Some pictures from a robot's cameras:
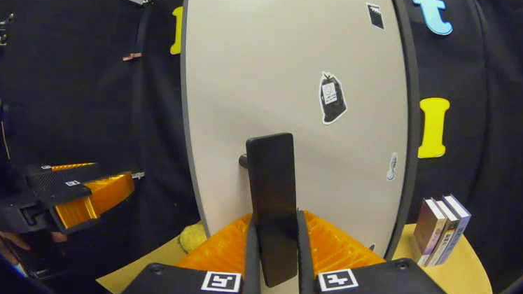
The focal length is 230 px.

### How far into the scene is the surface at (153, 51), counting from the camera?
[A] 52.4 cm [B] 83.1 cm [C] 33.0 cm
[B]

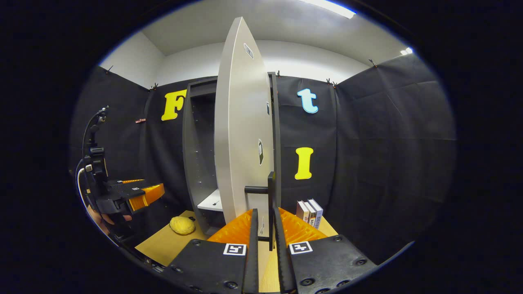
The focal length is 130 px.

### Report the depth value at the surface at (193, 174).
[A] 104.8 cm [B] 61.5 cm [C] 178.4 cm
[B]

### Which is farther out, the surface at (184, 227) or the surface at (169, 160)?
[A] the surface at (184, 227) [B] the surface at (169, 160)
[B]

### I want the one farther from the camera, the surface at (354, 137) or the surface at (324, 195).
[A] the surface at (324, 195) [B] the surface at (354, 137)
[A]

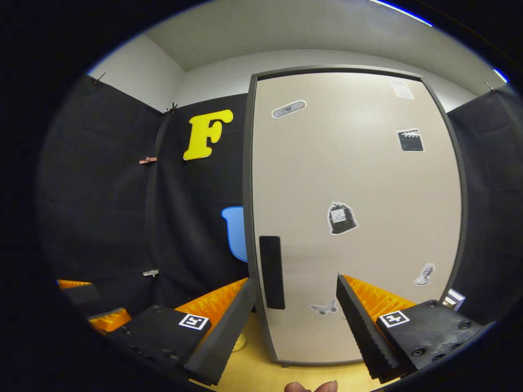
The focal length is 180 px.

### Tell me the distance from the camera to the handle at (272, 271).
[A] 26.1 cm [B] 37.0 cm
[A]

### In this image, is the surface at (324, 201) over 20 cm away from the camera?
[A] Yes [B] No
[A]

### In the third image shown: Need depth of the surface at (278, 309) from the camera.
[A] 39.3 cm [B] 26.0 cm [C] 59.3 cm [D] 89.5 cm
[B]

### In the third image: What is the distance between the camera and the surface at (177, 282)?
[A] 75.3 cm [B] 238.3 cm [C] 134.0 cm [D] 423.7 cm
[A]

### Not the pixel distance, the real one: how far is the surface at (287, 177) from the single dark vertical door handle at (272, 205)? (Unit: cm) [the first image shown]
2.4 cm

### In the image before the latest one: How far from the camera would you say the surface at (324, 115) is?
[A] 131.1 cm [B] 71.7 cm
[A]

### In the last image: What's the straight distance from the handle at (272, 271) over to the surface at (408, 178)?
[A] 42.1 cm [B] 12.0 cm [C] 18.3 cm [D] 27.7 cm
[D]

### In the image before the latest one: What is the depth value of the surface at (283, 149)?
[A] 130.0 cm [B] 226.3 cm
[A]

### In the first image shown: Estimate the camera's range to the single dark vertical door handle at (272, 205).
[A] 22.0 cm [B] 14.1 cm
[B]

